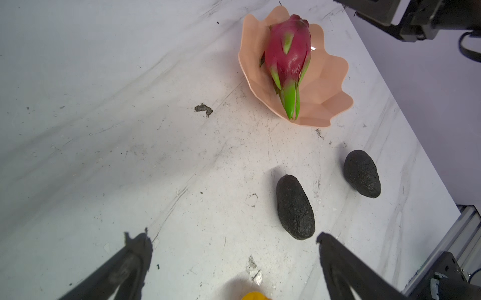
how wide would u say the blackish bumpy oval fruit at (294, 209) is
I need it in centimeters. Roughly is fine. ~5 centimetres
Give me the range from the camera to the peach-pink scalloped bowl. I need it in centimeters. Roughly is fine. ~36 centimetres
How far is the blackish bumpy oval fruit at (294, 209) away from the peach-pink scalloped bowl at (324, 101)? I need it in centimeters. Roughly is fine. ~23 centimetres
